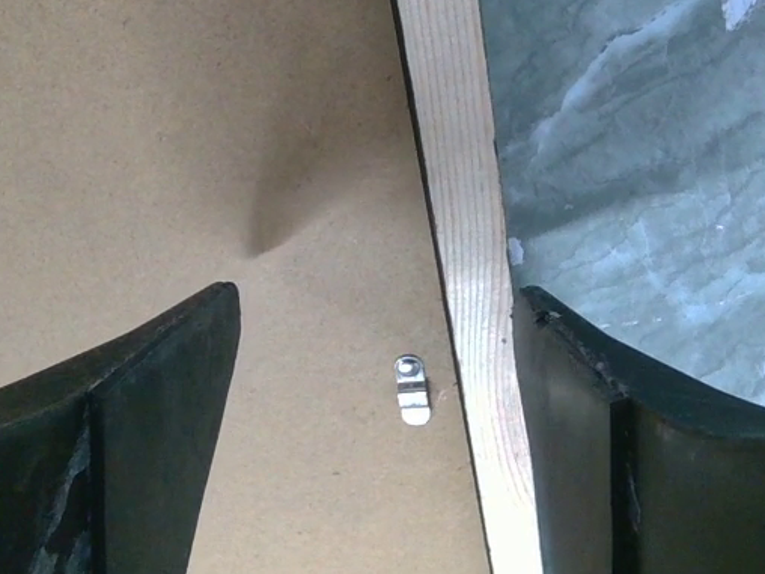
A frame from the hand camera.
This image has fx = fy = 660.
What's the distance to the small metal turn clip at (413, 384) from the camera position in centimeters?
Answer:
approx. 18.2 cm
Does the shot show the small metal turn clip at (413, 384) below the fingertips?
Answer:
yes
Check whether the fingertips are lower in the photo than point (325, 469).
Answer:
no
